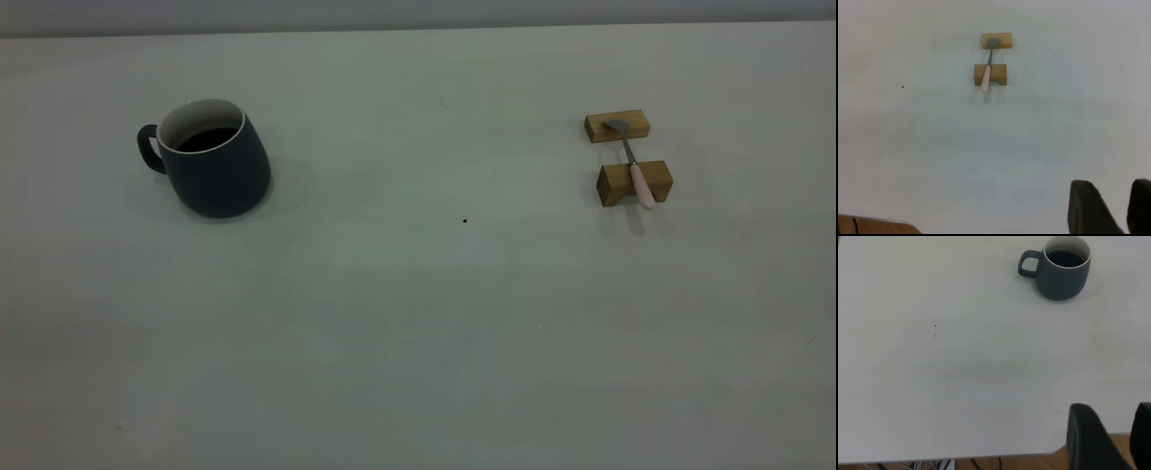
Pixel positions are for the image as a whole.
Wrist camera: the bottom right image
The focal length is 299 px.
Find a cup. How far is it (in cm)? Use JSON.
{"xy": [1063, 272], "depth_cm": 50.3}
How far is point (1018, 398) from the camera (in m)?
0.50
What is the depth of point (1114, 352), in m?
0.53
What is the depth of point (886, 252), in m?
0.65
